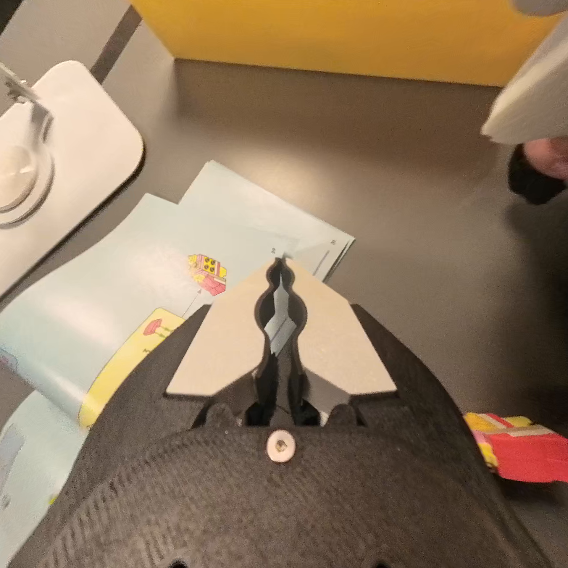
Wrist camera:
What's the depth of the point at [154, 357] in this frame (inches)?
Roughly 2.9 inches.
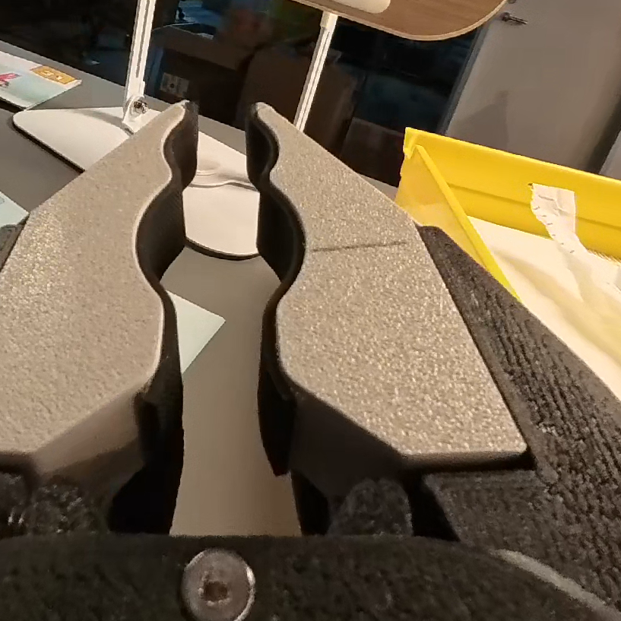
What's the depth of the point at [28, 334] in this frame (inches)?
Roughly 3.0 inches.
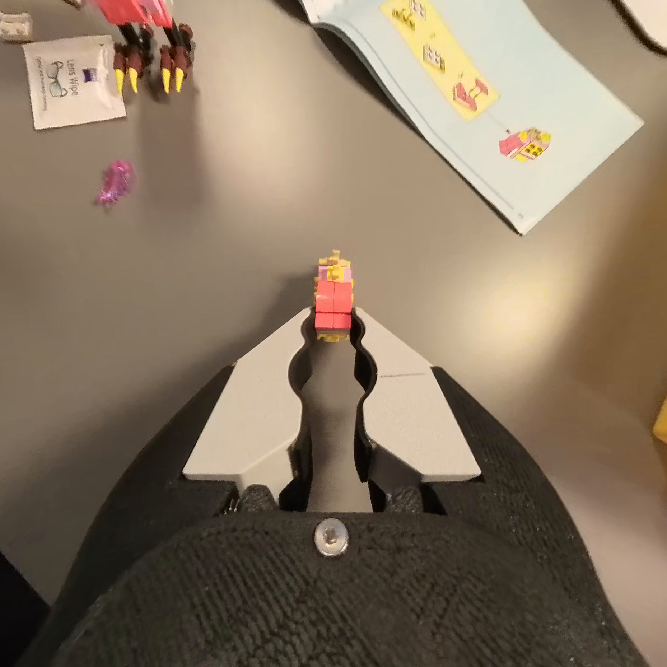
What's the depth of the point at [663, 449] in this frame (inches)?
Roughly 6.3 inches.
